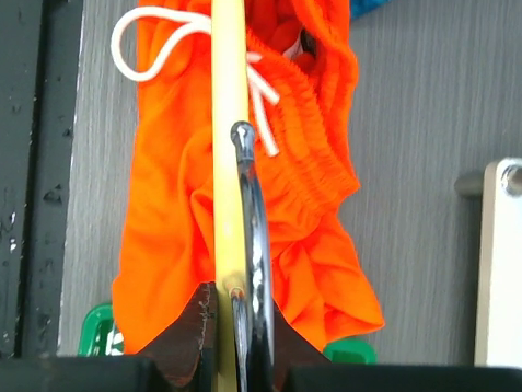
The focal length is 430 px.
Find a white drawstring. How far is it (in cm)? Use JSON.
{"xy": [196, 23], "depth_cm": 28.5}
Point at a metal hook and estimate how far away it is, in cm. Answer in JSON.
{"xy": [252, 303], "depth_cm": 10.4}
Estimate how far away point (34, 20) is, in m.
0.363
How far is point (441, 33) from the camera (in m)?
0.440
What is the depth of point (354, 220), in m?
0.430
